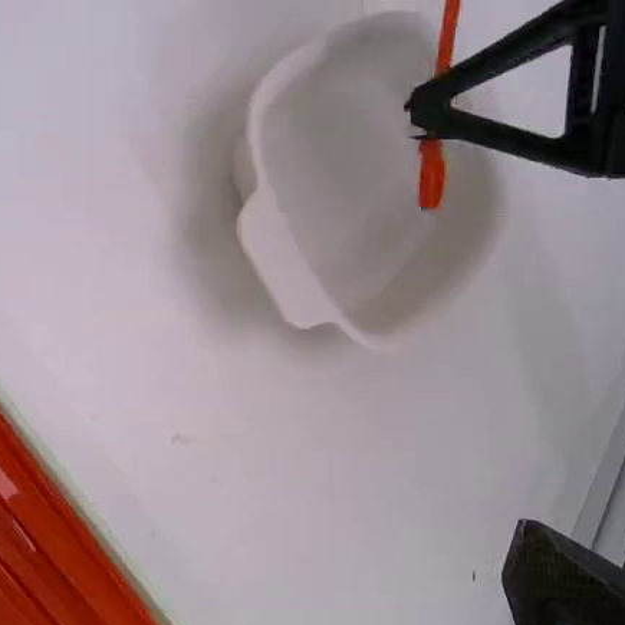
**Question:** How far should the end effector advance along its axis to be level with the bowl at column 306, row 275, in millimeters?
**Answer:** Looks like 157 millimeters.

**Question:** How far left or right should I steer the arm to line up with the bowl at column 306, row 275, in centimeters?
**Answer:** About 3 centimeters to the right.

